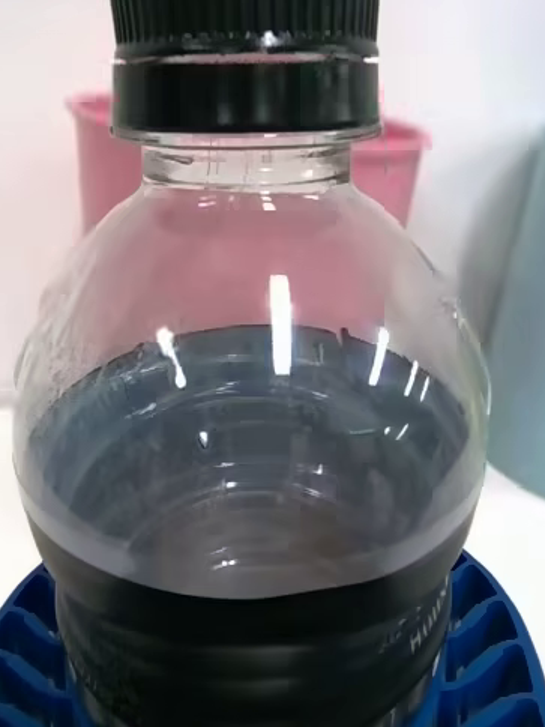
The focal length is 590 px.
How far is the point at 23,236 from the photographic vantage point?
37.9cm

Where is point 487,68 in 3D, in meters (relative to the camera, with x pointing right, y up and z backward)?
(0.139, 0.191, -0.375)

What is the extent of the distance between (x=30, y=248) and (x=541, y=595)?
37.1 centimetres

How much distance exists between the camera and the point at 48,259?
1.275 feet

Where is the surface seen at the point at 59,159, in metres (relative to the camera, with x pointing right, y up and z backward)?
(-0.133, 0.127, -0.360)

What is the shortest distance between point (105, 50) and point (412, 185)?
210 millimetres

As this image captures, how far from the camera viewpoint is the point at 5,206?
36.8cm

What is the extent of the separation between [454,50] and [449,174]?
0.078 metres

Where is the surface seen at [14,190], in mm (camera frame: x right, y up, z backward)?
(-163, 109, -364)

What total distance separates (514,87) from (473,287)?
14.1cm

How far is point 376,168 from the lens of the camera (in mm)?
215

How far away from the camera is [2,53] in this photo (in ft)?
1.074

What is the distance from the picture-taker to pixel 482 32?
1.196 feet

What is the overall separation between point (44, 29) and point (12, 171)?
85mm

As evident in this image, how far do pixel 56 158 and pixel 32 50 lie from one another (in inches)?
2.40

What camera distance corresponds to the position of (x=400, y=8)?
0.350 meters

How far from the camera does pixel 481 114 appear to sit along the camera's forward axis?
389mm

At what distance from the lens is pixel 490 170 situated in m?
0.409
